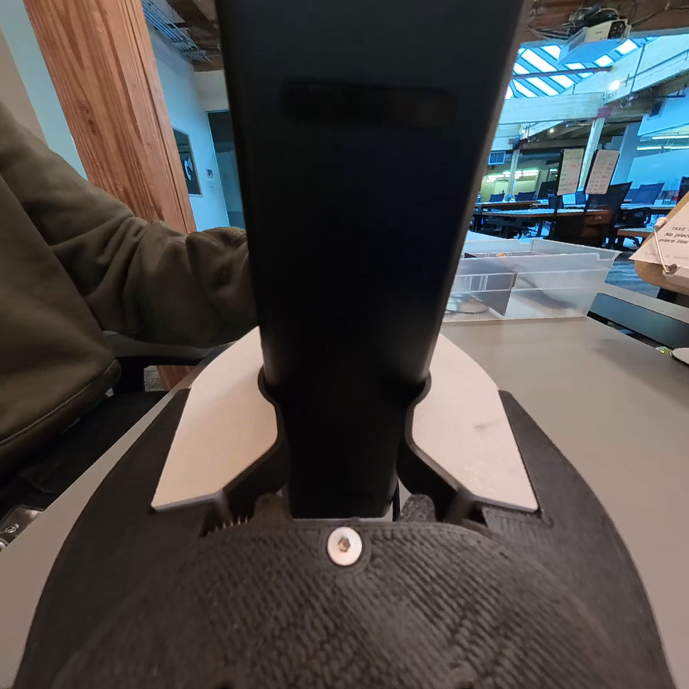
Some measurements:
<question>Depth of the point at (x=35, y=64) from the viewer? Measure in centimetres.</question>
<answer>approx. 217.9 cm</answer>
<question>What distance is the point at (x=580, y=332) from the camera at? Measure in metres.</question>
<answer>approx. 0.415 m</answer>
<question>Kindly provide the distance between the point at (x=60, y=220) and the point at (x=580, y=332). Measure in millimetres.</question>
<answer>approx. 642 mm</answer>
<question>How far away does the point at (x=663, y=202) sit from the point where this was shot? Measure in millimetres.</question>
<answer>approx. 4214 mm</answer>
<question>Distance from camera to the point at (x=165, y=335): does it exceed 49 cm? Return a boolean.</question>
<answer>false</answer>
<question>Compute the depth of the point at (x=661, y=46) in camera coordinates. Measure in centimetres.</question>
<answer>approx. 439.8 cm</answer>
